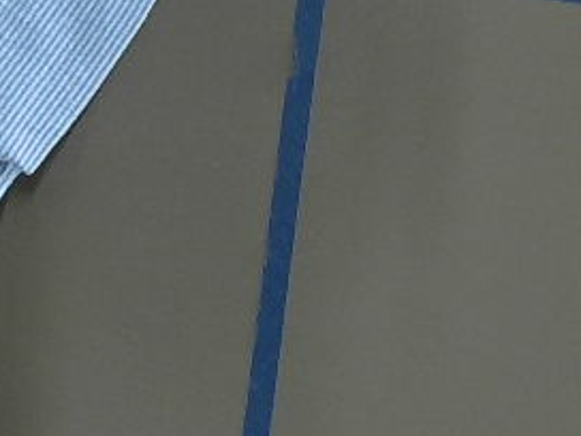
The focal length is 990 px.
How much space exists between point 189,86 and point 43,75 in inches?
2.04

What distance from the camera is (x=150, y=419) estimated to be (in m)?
0.348

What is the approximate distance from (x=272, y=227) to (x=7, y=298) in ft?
0.323

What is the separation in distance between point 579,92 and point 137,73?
0.530 ft

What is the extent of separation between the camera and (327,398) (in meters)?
0.358

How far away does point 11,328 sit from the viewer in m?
0.342

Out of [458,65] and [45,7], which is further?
[458,65]

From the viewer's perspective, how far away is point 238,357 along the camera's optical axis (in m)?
0.354

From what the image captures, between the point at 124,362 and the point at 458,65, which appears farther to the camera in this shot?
the point at 458,65

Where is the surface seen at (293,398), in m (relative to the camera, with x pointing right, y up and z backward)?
(0.001, -0.065, -0.356)

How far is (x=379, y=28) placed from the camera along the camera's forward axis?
1.207ft

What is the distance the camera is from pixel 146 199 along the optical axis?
352 mm

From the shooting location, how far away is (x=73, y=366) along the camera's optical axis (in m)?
0.344

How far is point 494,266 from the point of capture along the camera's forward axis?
37.0 centimetres

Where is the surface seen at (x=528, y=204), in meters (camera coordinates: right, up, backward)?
(0.086, 0.005, -0.373)

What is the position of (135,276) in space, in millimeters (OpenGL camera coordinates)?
(-55, -21, -350)

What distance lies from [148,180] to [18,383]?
86 mm

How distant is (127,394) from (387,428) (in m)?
0.095

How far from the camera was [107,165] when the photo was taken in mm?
351

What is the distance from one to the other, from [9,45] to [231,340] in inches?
5.15
